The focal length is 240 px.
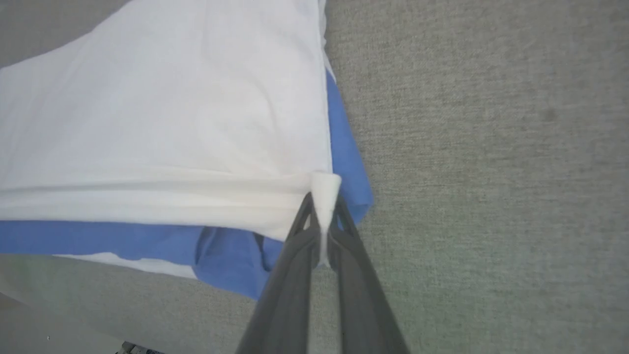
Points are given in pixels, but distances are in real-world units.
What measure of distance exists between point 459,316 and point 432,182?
0.211ft

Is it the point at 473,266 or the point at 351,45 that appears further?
the point at 351,45

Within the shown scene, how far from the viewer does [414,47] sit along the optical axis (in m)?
0.119

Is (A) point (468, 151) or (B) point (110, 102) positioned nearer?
(A) point (468, 151)

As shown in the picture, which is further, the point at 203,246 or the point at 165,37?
the point at 165,37

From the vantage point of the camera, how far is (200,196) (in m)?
0.133

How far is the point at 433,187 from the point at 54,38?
330 mm

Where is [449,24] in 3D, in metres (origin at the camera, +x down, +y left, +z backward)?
(-0.072, -0.064, -0.114)

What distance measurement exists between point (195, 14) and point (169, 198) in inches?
4.49

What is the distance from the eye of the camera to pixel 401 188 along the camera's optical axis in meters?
0.121

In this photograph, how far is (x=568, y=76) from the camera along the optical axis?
0.322 ft

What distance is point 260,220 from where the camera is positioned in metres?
0.120

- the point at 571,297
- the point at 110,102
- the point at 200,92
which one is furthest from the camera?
the point at 110,102

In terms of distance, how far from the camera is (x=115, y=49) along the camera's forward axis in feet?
0.534

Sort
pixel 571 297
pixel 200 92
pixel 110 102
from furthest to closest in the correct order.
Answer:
1. pixel 110 102
2. pixel 200 92
3. pixel 571 297

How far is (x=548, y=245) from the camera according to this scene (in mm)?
100

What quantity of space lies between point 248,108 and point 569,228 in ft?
0.508

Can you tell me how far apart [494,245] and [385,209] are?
49 millimetres

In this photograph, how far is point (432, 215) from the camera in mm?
116

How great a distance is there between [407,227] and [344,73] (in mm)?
87

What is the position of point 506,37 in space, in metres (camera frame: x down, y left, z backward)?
(-0.062, -0.086, -0.106)

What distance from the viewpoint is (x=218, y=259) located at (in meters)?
0.130

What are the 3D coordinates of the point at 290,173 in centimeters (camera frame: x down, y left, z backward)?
(-0.1, 1.2, -11.9)
